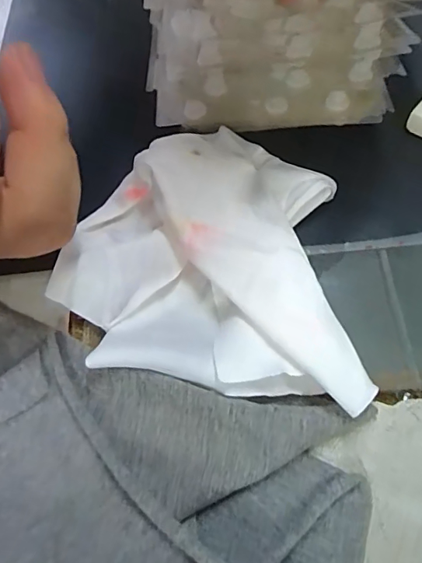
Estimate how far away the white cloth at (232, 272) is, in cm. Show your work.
Endpoints: (50, 276), (376, 391)
Physical size: about 13.0 cm
Size in pixels = sqrt((376 - 50)^2 + (391 - 276)^2) = 346 px
Focal length: about 460 px
Depth = focal length * physical size / size in pixels = 460 * 13.0 / 346 = 17.3 cm
